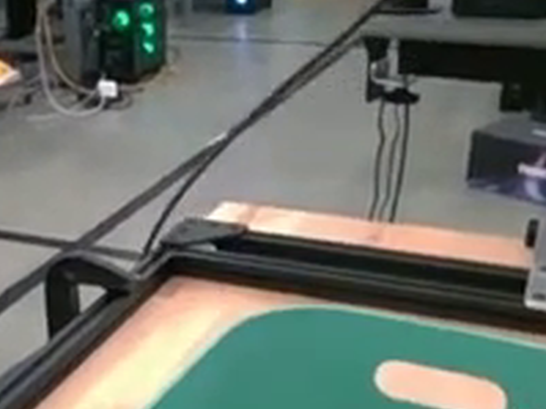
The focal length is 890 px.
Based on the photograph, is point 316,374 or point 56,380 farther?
point 56,380

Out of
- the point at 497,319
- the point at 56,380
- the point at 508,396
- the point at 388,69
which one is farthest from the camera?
the point at 388,69

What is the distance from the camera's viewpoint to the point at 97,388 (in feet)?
1.894

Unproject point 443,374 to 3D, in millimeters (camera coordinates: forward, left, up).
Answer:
(441, -81, -83)

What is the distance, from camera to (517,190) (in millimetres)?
3324

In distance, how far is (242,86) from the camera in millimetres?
4837

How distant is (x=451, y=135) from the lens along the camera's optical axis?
3.776m

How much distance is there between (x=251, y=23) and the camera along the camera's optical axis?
5.966 metres

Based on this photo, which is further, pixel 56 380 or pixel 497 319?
pixel 497 319

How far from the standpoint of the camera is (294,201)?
316.4 centimetres

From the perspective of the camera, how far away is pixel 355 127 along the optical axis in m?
3.952

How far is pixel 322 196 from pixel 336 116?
3.187 ft

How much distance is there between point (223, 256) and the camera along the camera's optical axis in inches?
29.56

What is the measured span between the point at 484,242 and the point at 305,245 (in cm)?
15.9

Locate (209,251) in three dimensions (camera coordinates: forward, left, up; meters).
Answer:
(0.757, 0.055, -0.040)

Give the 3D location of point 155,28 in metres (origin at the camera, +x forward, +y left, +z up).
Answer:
(4.908, 0.653, 0.949)

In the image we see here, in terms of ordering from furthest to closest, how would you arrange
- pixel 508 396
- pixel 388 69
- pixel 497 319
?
pixel 388 69
pixel 497 319
pixel 508 396

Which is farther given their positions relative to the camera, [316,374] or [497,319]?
[497,319]

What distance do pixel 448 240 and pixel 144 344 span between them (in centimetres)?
31.4

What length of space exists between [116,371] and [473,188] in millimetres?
2839

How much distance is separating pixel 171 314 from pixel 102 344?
2.73 inches

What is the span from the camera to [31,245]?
2.885 metres

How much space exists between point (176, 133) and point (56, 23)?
1.228 metres
